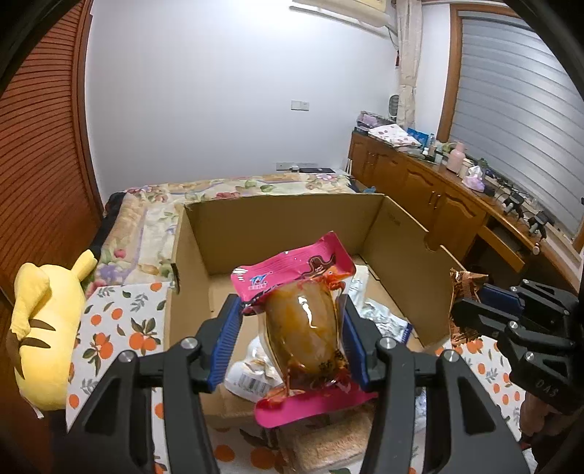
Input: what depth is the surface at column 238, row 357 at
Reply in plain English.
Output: 0.24 m from the camera.
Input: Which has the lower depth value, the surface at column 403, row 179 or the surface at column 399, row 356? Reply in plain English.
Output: That's the surface at column 399, row 356.
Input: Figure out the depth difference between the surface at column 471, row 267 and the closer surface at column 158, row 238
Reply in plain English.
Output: Just about 0.41 m.
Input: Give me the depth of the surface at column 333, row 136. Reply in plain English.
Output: 2.03 m.
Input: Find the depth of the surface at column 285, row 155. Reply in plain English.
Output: About 2.03 m.
